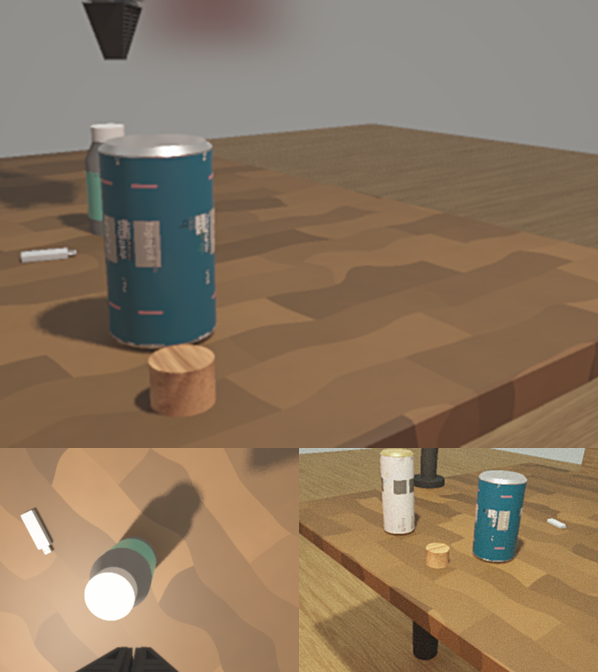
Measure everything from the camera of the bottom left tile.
> What depth does the camera see the bottle located at column 120, row 578 at? Roughly is fine.
148 millimetres.
> Estimate the camera's range to the plug located at column 37, row 531. Roughly is fine.
245 millimetres.
> Measure the straight-line distance from the bottle located at column 120, row 578 to the plug located at column 37, row 531. Roughly is fine.
138 millimetres.
> Find the distance between the surface at column 148, row 542 and the camera. Roughly is fine.
240 millimetres.
> The surface at column 5, row 482 is how far from the camera? Roughly is fine.
242 millimetres.
> How far into the scene is the surface at column 216, row 530, counting from the camera? Roughly is fine.
235 millimetres.
> What's the z-distance of the surface at column 216, row 551 from the camera? Roughly is fine.
239 millimetres.
> What is the depth value of the surface at column 81, row 610? Roughly is fine.
266 millimetres.
